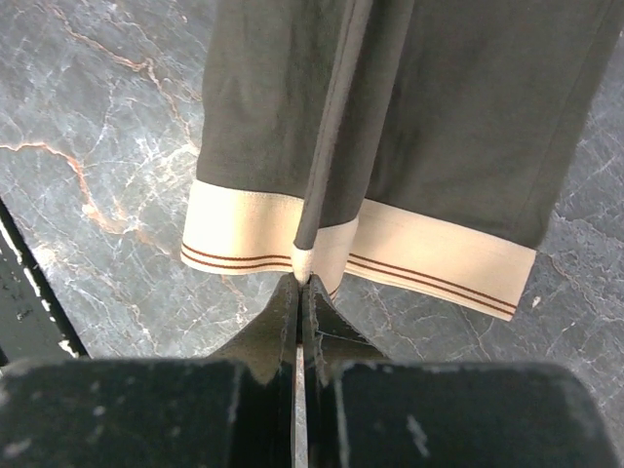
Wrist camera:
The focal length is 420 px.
Is the gap between the camera and the tan waistband at 412,253 smaller than 10 cm? (yes/no) No.
What depth does the camera see the spot at pixel 218,379 at, in cm? 3.3 cm.
how far away is the spot at pixel 545,225 from the camera in this shot
(in cm) 20.0 cm.
Determine whether the spot at pixel 618,215 or the spot at pixel 31,222 is closer to the camera. The spot at pixel 618,215.
